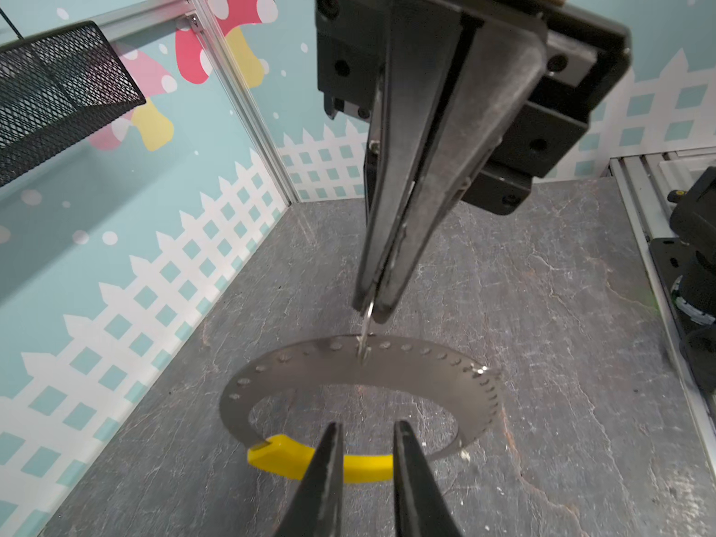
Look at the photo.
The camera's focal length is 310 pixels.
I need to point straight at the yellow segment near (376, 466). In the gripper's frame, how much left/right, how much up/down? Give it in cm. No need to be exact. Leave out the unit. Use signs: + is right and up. (1, -7)
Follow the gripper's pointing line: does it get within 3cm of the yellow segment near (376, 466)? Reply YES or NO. NO
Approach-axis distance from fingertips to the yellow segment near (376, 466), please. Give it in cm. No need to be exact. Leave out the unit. 4
